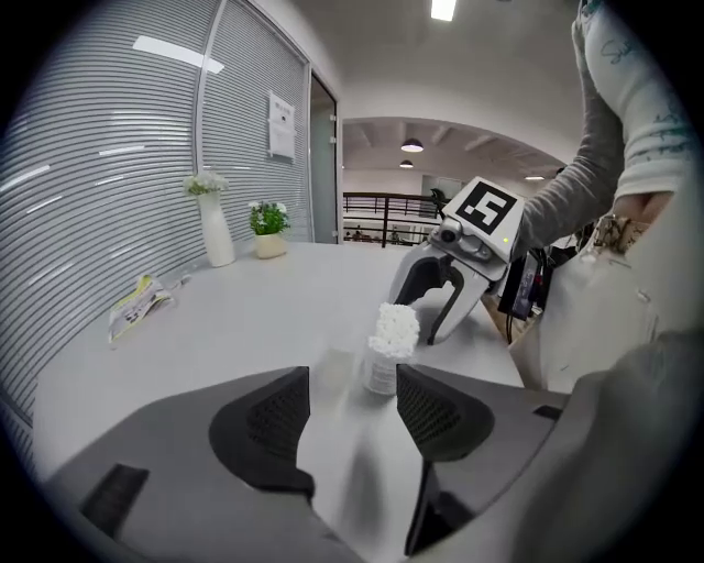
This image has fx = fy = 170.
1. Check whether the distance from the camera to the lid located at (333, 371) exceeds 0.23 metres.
no
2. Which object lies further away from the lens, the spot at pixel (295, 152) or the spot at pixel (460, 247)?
spot at pixel (295, 152)
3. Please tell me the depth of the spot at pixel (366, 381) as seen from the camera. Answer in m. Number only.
0.160
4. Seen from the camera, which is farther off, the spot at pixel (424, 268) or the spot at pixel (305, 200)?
spot at pixel (305, 200)
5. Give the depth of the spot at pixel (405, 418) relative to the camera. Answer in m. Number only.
0.080
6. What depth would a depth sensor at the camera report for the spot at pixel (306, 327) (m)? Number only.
0.250
